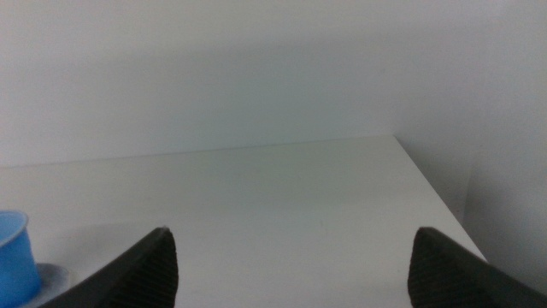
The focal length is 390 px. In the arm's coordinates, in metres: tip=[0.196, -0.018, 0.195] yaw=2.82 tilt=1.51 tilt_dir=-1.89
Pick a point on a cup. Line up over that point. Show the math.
Cup: at (13, 257)
Where the gripper would land: below the picture
Gap right in the picture ~ -0.248 m
Gap up in the picture ~ 0.178 m
Picture right, in the arm's axes = (cos(yaw), sin(yaw)) = (cos(2.82), sin(2.82)) = (-0.949, 0.316)
Picture up, in the arm's axes = (-sin(yaw), cos(yaw)) = (-0.316, -0.949)
Move = gap right * picture right + gap up * picture up = -0.248 * (-0.949, 0.316) + 0.178 * (-0.316, -0.949) = (0.179, -0.247) m
Target = tip + move = (0.196, -0.018) + (0.179, -0.247) = (0.375, -0.265) m
Distance to move = sqrt(0.179**2 + (-0.247)**2) = 0.305 m
Lined up to begin with (within 0.02 m)? 0.305 >= 0.02, so no
